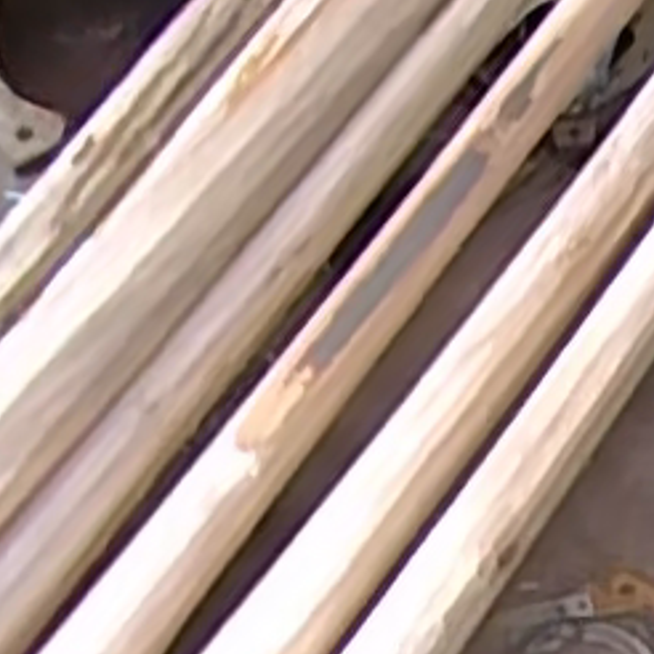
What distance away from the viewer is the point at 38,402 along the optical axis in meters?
0.626

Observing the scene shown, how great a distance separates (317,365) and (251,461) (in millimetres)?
49

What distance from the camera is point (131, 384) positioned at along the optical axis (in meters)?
0.653

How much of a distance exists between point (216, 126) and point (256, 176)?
1.09 inches

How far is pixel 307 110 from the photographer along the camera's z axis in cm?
67.5

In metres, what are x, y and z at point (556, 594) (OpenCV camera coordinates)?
(0.104, 0.121, 0.696)

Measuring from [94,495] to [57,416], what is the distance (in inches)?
1.47

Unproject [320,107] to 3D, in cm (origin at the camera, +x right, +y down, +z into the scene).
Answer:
(-0.3, -9.6, 67.7)

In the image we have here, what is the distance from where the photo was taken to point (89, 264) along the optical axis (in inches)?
25.81

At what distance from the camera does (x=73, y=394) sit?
2.090ft

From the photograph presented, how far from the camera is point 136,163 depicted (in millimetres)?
739

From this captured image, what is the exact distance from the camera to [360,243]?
0.709 metres

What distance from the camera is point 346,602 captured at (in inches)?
25.03

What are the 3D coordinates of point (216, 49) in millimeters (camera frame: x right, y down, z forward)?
(-52, -133, 751)

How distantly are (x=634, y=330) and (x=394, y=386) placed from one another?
0.436 ft

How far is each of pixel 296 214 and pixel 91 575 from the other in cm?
17.3

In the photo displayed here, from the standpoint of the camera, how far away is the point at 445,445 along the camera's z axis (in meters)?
0.667
